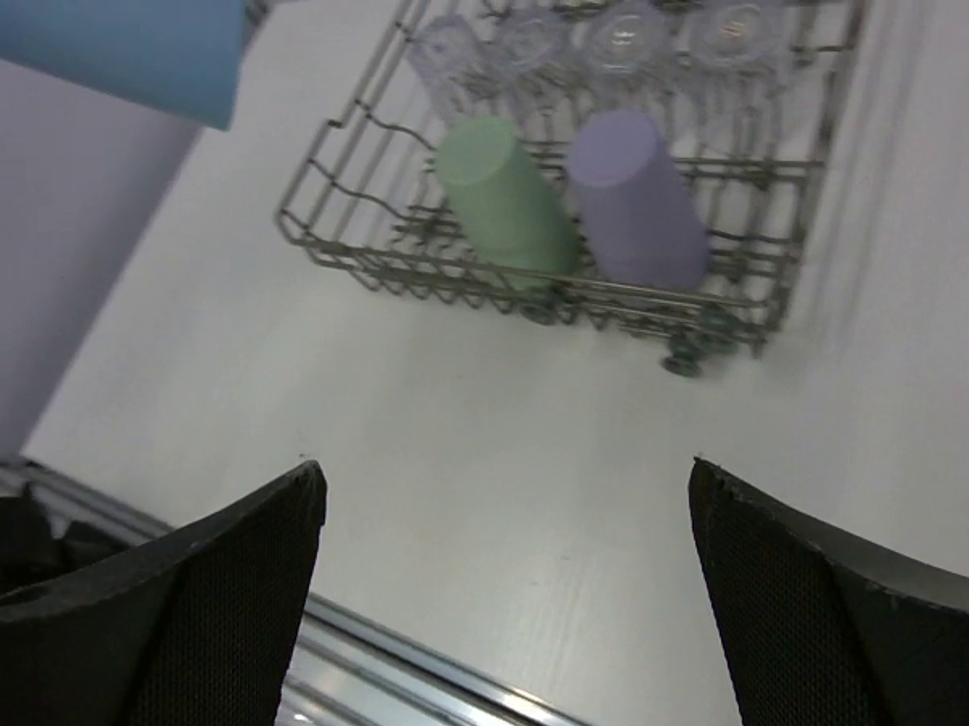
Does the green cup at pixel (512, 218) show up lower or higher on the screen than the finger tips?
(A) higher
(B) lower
(A)
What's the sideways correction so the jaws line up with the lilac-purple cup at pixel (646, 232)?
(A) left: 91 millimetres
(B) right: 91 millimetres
(B)
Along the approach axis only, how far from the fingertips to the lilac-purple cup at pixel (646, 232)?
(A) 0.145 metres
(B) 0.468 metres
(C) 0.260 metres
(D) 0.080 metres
(C)
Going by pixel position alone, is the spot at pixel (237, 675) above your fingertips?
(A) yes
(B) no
(B)
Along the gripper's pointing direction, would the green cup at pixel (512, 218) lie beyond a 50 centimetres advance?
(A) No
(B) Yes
(A)
